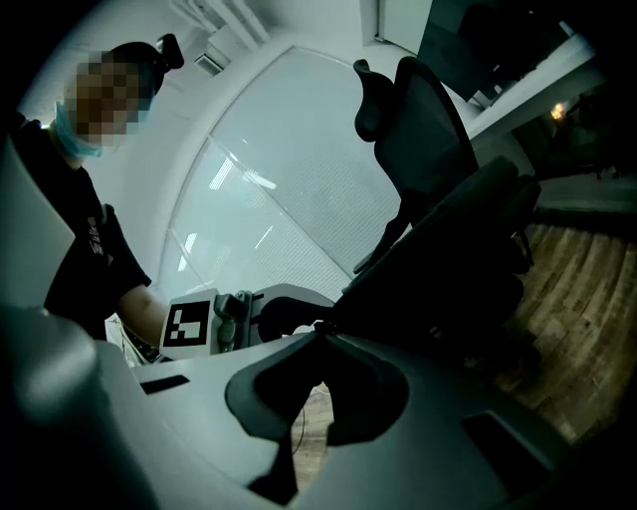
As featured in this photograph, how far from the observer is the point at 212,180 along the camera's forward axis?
114.8 cm

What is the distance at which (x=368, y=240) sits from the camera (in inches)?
36.79

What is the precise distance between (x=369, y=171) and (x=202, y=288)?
1.951m

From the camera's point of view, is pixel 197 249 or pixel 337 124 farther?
pixel 197 249

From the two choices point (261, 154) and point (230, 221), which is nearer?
point (261, 154)

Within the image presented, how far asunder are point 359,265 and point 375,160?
0.668 m

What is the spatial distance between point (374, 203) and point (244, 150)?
1.114 m

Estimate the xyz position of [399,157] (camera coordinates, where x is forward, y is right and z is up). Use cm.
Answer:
(46.9, 30.2, 36.8)

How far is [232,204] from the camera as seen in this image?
3.715 ft

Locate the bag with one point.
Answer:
[448, 258]

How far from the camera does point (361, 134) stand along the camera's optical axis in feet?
1.826

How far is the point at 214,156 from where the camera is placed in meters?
1.101

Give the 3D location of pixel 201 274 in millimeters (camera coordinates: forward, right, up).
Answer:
(1390, -1282, -205)

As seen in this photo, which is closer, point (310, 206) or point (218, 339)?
point (218, 339)

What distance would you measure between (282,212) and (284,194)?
0.129m

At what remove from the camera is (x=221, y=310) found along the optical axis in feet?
0.455

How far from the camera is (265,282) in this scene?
1183 mm

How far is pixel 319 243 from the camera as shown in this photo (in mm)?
1016
